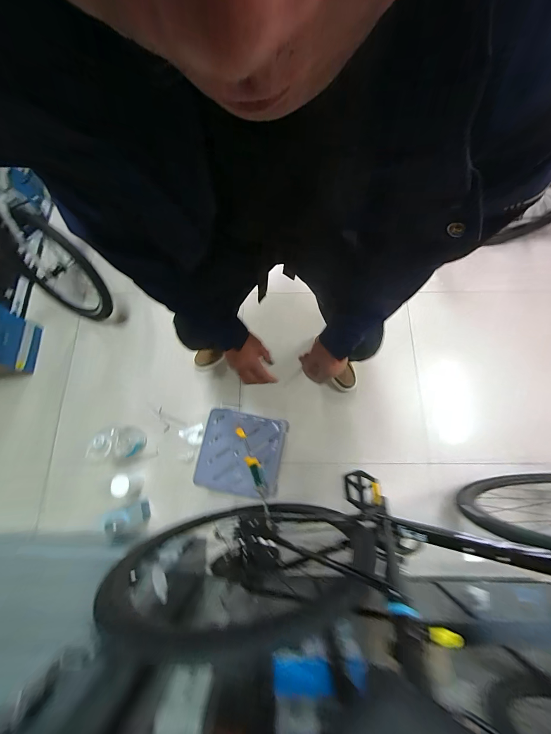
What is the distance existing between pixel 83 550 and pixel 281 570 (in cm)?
74.2

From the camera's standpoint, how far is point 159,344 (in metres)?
1.27

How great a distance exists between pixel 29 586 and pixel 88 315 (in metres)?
1.03

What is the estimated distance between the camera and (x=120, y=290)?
126.5 cm

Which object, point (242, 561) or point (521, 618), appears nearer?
point (242, 561)

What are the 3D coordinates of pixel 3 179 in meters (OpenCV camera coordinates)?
(-0.802, -0.554, 0.821)

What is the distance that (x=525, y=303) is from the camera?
1430 mm

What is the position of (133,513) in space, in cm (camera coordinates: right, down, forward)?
(-51.7, 53.4, 101.2)

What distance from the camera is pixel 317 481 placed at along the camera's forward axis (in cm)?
110.3

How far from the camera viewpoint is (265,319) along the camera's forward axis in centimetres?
134.3

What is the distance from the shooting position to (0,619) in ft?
2.42

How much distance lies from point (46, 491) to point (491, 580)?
167.5 cm

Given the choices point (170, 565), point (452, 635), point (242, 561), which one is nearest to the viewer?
point (452, 635)

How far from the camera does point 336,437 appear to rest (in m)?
1.17

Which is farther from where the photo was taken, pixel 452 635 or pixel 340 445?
pixel 340 445

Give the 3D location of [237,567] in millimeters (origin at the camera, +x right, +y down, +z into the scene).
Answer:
(-98, 517, 717)

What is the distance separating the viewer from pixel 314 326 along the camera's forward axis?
130.3 centimetres

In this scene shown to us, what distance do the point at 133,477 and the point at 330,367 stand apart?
94.2 cm

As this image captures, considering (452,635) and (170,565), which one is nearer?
(452,635)

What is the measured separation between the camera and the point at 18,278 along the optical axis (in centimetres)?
122.9

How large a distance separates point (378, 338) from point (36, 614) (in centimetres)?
125.2

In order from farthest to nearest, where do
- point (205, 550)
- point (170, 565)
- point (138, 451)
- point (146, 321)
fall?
1. point (146, 321)
2. point (138, 451)
3. point (205, 550)
4. point (170, 565)

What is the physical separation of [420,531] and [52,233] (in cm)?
142.4
